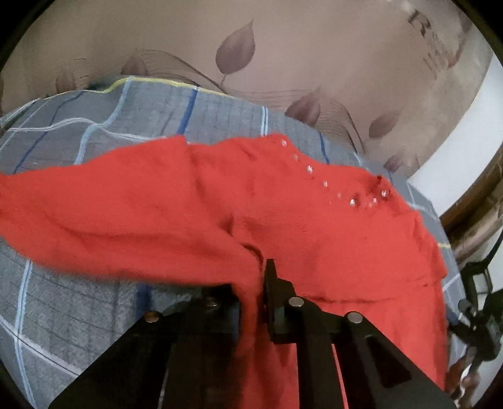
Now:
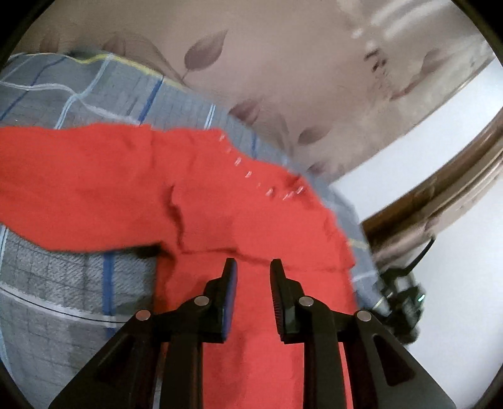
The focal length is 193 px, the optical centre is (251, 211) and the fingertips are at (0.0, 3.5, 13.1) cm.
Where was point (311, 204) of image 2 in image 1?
[399, 208]
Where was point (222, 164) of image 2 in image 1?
[291, 176]
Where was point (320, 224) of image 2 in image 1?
[410, 231]
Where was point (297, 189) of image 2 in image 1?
[381, 193]
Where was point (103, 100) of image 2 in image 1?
[131, 125]
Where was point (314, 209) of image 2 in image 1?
[402, 214]
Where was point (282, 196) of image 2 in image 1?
[367, 204]
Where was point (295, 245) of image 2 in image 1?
[385, 263]
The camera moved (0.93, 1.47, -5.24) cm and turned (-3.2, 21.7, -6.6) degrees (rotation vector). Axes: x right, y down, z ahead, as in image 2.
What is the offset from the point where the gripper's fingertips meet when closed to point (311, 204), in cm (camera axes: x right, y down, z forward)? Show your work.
Match in image 1: (399, 208)
Lens distortion: too large to triangulate
Estimated depth ≈ 35.9 cm
Right of the camera ≈ 11.6 cm
Down from the camera ≈ -1.5 cm
From the fingertips = (right, down, depth) - fingertips = (11.6, -1.5, 35.9) - (0.0, 3.5, 13.1) = (11.6, -5.0, 22.8) cm
Would the fingertips close on that exact spot? no
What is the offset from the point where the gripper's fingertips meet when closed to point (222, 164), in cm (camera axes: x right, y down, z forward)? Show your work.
Match in image 1: (291, 176)
Lens distortion: small
Without the rotation = (291, 176) rotated by (3.2, -21.7, 6.6) degrees = (222, 166)
Parallax in y = 166 - 164 = 2 px, too small to triangulate
Estimated depth ≈ 23.8 cm
Right of the camera ≈ -3.7 cm
Down from the camera ≈ -6.0 cm
From the fingertips = (right, down, depth) - fingertips = (-3.7, -6.0, 23.8) - (0.0, 3.5, 13.1) = (-3.7, -9.5, 10.7) cm
Would the fingertips close on that exact spot? no
